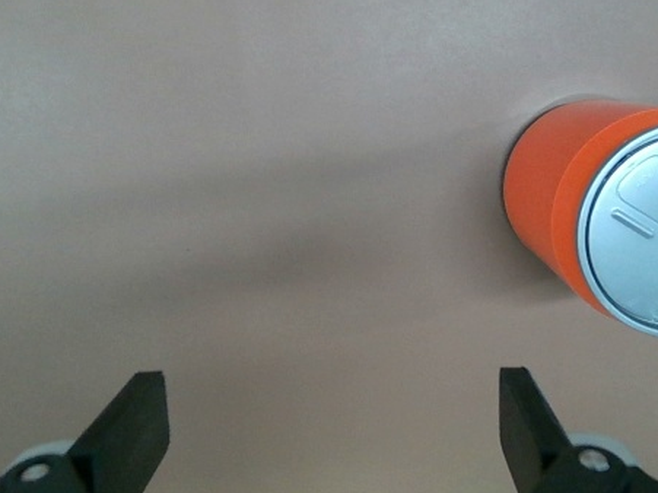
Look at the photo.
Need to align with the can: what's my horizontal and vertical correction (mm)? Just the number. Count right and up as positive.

[223, 3]

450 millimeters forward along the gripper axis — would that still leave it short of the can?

nope

